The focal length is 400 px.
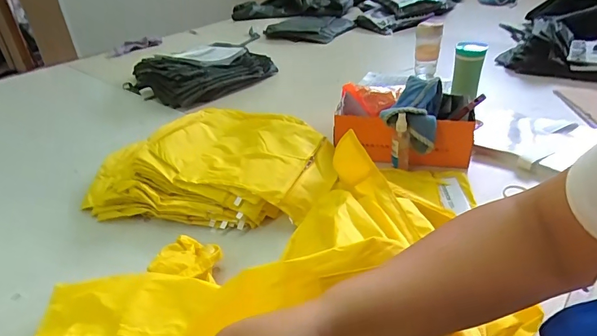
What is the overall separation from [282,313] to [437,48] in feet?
4.890

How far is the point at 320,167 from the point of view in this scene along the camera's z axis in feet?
2.853

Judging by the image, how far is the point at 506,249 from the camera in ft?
1.050

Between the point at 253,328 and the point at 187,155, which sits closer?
the point at 253,328

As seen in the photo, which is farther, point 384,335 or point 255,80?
point 255,80

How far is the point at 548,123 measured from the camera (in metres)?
1.048

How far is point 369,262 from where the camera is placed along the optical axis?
371 mm

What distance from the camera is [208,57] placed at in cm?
163.6

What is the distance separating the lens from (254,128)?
3.347 feet

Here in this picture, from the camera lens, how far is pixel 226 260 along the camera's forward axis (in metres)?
0.728

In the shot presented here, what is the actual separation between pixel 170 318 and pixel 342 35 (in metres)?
2.153

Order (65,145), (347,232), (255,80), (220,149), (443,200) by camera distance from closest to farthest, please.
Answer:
(347,232), (443,200), (220,149), (65,145), (255,80)

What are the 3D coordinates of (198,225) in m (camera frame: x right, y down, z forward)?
(-0.196, 0.112, 0.789)

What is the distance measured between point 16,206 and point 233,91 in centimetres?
75.9

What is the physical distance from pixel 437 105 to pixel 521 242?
74.3cm

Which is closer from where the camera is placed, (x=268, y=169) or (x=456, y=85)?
(x=268, y=169)

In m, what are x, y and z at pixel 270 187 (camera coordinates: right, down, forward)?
(-0.056, 0.038, 0.785)

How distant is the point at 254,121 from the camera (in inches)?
41.20

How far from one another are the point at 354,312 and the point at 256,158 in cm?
59.5

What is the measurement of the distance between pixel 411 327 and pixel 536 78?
1472mm

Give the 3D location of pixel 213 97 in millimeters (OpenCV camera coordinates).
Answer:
(-294, -241, 1385)

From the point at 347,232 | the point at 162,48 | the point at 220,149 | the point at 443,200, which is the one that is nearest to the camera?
the point at 347,232

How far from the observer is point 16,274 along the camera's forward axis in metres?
0.717
